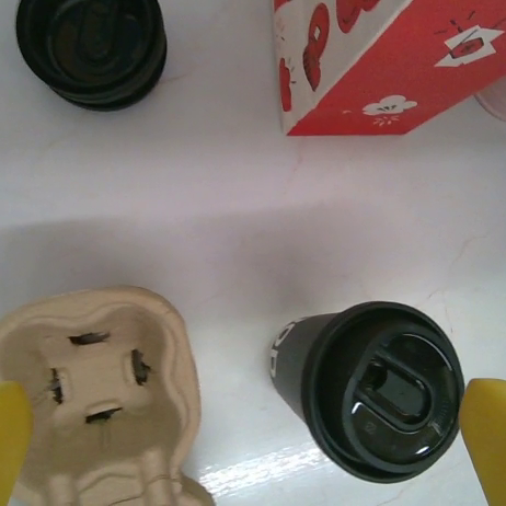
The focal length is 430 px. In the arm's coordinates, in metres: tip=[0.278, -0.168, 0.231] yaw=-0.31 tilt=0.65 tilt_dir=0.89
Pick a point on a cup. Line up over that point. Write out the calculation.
Cup: pixel (369, 374)
Where the gripper would land: (173, 348)
Gap right in the image: about 0.085 m
Gap up in the image: about -0.010 m
Image right, in the arm's axes = (cos(yaw), sin(yaw)) = (cos(-0.31), sin(-0.31)) = (0.952, -0.305)
Image up, in the arm's axes = (-sin(yaw), cos(yaw)) = (0.305, 0.952)
Move = gap right * image right + gap up * image up = 0.085 * (0.952, -0.305) + (-0.010) * (0.305, 0.952) = (0.078, -0.035) m
Goal = tip + move = (0.278, -0.168) + (0.078, -0.035) = (0.356, -0.203) m
Length of the move = sqrt(0.078^2 + (-0.035)^2) = 0.085 m
Lined up before moving (within 0.02 m)? 0.085 >= 0.02, so no
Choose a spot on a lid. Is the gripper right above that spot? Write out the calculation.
Lid: pixel (91, 35)
Where the gripper would land: (173, 348)
Gap right in the image: about -0.052 m
Gap up in the image: about 0.199 m
Image right, in the arm's axes = (cos(yaw), sin(yaw)) = (cos(-0.31), sin(-0.31)) = (0.952, -0.305)
Image up, in the arm's axes = (-sin(yaw), cos(yaw)) = (0.305, 0.952)
Move = gap right * image right + gap up * image up = -0.052 * (0.952, -0.305) + 0.199 * (0.305, 0.952) = (0.011, 0.205) m
Goal = tip + move = (0.278, -0.168) + (0.011, 0.205) = (0.289, 0.037) m
Length of the move = sqrt(0.011^2 + 0.205^2) = 0.205 m
Lined up (within 0.02 m)? 0.205 >= 0.02, so no
